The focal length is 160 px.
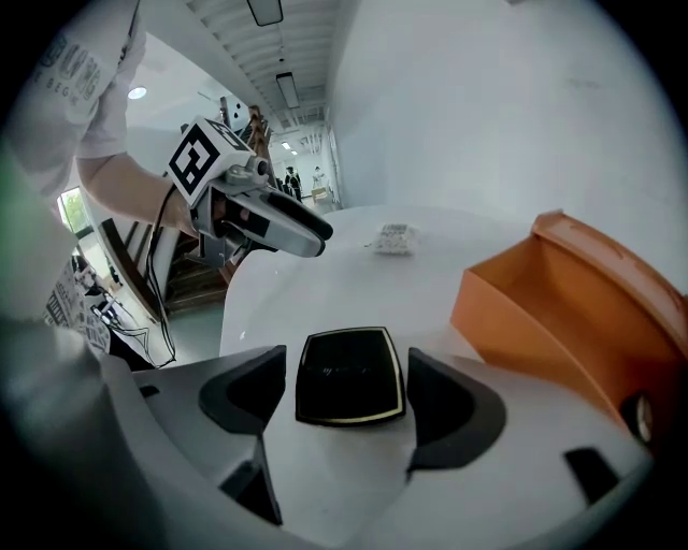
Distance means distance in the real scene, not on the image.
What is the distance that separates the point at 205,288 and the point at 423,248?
190.3 cm

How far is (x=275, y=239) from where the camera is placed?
0.135m

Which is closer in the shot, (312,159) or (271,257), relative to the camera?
(271,257)

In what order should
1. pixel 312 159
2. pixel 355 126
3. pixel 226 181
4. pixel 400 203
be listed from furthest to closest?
1. pixel 312 159
2. pixel 355 126
3. pixel 400 203
4. pixel 226 181

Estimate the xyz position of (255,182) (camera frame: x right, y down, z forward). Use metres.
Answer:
(-0.098, -0.099, 0.153)

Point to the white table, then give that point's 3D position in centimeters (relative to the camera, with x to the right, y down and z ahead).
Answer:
(355, 268), at (1.5, -0.6, 23.7)

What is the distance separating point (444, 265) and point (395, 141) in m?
0.867

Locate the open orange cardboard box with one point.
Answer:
(538,312)

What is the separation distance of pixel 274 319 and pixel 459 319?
190mm

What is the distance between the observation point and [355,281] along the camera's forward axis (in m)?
0.211

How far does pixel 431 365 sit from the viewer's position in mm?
74

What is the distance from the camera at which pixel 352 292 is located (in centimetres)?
19.5

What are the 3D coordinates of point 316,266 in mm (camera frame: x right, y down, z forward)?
(-46, -8, 261)

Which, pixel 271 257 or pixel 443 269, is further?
pixel 271 257

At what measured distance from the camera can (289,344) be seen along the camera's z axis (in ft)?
0.487

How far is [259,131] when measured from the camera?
2.083 metres

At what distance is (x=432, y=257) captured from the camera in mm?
226

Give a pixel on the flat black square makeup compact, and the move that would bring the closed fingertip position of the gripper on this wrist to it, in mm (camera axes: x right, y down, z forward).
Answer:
[350,385], offset (11, 19, -15)

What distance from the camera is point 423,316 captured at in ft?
0.483
